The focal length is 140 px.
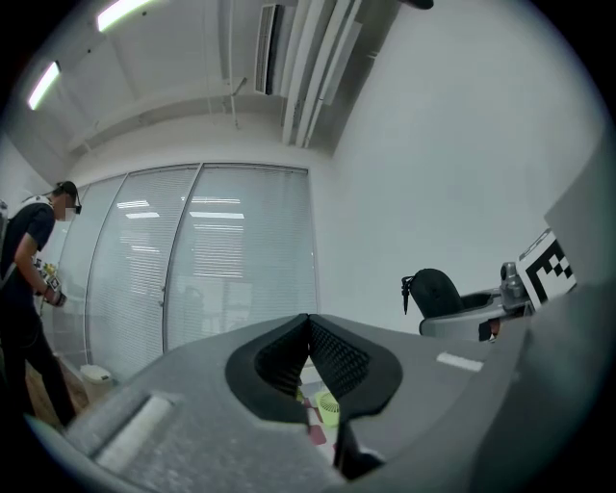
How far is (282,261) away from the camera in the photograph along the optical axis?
3.270ft

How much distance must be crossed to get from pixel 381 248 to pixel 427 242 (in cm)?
27.6

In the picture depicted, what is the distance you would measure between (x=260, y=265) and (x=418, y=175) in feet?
3.346

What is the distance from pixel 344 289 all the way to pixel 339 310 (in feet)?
0.498

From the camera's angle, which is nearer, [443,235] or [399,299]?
[443,235]

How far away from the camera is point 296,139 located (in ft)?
4.551

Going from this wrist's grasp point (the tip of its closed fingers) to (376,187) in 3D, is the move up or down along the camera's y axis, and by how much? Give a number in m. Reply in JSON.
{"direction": "up", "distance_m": 0.401}

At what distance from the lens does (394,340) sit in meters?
0.061

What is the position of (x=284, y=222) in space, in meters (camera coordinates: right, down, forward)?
(-0.184, -0.171, 1.106)

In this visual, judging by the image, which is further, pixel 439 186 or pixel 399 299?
pixel 399 299

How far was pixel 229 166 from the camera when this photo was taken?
1175mm

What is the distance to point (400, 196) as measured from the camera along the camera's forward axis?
61.9cm

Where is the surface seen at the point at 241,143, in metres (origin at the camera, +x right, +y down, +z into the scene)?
(-0.717, -1.083, 1.292)

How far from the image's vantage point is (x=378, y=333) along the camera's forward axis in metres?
0.070

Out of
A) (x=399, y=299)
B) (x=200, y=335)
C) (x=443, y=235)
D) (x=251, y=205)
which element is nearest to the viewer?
(x=443, y=235)

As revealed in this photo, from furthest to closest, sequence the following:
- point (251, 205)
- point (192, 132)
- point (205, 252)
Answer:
point (192, 132) > point (251, 205) > point (205, 252)

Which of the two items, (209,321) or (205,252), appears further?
(205,252)

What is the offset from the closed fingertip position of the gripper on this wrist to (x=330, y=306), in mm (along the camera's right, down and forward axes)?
(143, 363, 818)

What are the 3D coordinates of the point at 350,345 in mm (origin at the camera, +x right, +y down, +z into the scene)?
(21, 50, 63)

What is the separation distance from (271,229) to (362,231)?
25.42 inches

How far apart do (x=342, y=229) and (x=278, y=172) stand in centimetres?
79.7

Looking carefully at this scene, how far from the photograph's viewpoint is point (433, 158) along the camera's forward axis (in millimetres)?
426

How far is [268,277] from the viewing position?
93.5 centimetres

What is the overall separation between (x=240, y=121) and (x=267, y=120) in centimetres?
35.2

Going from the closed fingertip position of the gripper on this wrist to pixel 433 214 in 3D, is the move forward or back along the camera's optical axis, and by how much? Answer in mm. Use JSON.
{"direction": "forward", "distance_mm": 342}

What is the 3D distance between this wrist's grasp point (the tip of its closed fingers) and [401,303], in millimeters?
651

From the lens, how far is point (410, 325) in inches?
19.37
